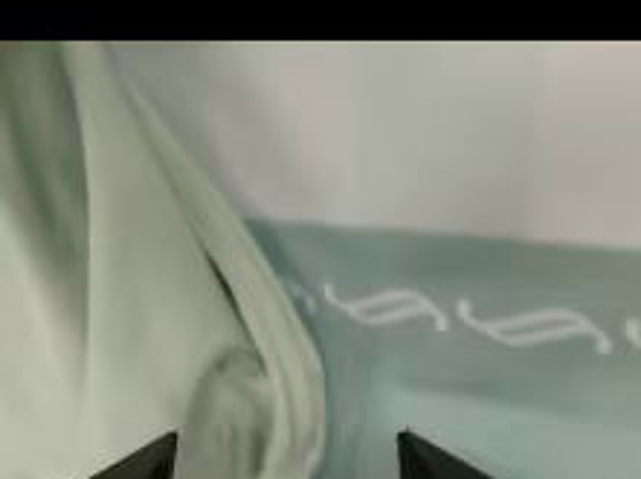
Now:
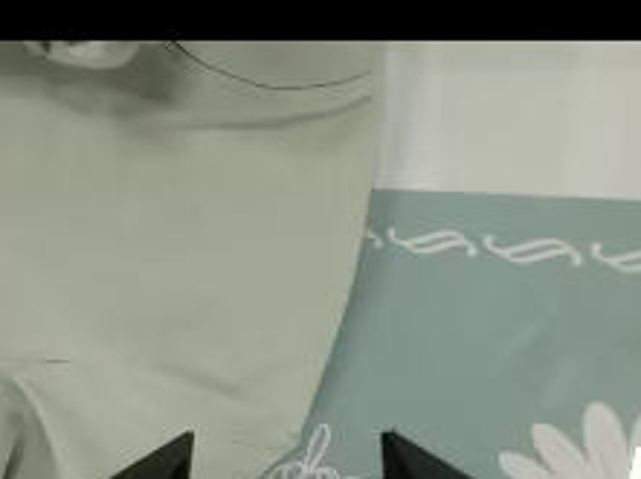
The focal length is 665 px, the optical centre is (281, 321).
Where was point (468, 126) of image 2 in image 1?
out of view
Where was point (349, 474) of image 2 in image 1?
out of view
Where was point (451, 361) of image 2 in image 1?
out of view
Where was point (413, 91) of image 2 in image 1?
out of view
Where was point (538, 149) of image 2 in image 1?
out of view
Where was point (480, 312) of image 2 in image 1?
out of view
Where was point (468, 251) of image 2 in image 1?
moved
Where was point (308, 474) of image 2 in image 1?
out of view
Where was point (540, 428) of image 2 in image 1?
out of view
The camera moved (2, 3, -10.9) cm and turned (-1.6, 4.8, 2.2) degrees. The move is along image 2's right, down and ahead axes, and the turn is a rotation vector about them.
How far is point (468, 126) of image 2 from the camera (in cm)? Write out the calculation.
Match in image 1: out of view, so can't triangulate
Depth ≈ 23.1 cm
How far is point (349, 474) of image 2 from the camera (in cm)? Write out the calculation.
Match in image 1: out of view, so can't triangulate
Depth ≈ 32.6 cm
